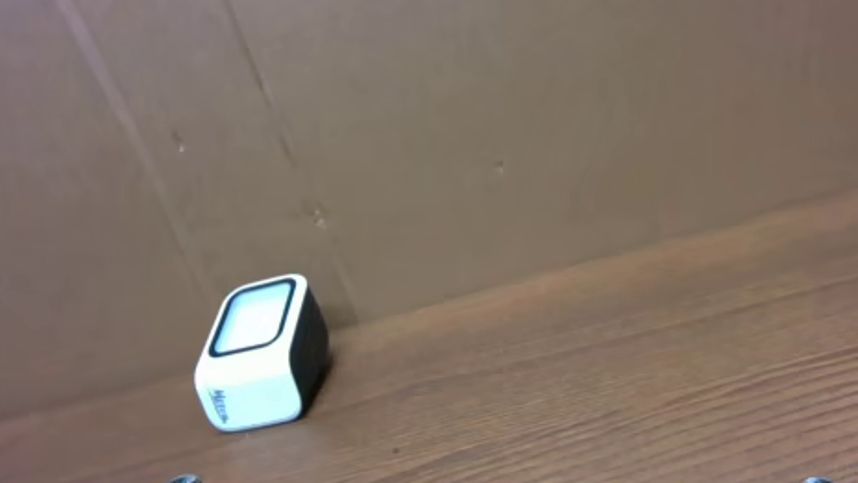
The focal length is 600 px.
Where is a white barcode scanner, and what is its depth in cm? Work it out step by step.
Pixel: (267, 350)
Edge pixels: (195, 370), (328, 337)
Size in pixels = √((328 − 195)² + (370 − 337)²) = 137 px
Physical size ≈ 11.6 cm
Distance = focal length × physical size ÷ size in pixels = 600 × 11.6 ÷ 137 = 50.8 cm
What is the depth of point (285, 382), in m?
0.492
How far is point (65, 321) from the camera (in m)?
0.654
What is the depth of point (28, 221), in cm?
60.8
